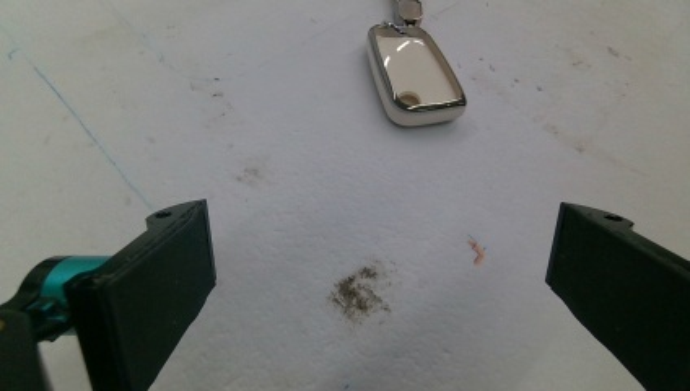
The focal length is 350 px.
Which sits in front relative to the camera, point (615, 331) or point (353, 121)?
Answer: Of the two, point (615, 331) and point (353, 121), the one nearest the camera is point (615, 331).
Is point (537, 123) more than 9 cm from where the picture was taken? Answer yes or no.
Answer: yes
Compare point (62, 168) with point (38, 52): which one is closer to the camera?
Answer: In this photo, of point (62, 168) and point (38, 52), the one closer to the camera is point (62, 168).
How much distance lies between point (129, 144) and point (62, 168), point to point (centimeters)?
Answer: From point (129, 144) to point (62, 168) it is 3.0 cm.
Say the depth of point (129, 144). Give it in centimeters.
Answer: The distance between the lens and point (129, 144) is 17.0 cm.
